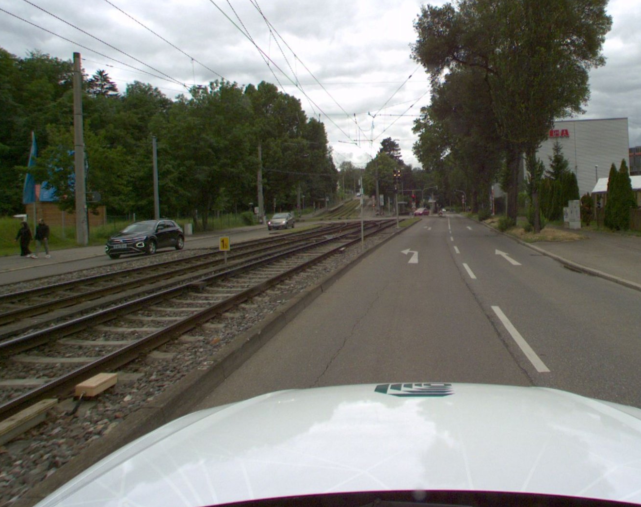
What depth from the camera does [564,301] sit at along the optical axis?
728 cm

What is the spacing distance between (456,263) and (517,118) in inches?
386

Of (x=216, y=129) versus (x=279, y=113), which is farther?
(x=279, y=113)

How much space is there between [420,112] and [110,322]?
2642 inches

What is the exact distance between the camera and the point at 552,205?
32.7 m

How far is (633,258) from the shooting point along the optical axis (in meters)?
11.5

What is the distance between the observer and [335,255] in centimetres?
1634

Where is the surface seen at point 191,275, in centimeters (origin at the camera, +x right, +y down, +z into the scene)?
(-296, 48, 1228)

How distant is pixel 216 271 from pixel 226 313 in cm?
550

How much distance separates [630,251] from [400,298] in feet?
30.6

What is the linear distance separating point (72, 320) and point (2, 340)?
1046 mm

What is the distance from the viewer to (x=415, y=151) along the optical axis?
6681cm

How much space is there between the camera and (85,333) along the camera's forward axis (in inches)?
280

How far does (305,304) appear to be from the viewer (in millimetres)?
7598

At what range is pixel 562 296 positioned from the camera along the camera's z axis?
25.6ft

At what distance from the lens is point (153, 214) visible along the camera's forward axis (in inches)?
1564

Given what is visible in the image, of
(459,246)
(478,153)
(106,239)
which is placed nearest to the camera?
(459,246)

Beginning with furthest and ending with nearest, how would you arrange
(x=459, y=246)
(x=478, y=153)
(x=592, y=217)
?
(x=478, y=153), (x=592, y=217), (x=459, y=246)

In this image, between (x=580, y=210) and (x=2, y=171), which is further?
(x=2, y=171)

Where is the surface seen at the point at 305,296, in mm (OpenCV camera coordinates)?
(-161, 645, 7712)

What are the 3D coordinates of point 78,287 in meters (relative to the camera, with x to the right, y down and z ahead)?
(-5.26, 0.68, 11.94)

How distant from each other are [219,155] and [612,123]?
5015cm

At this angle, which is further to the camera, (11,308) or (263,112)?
(263,112)
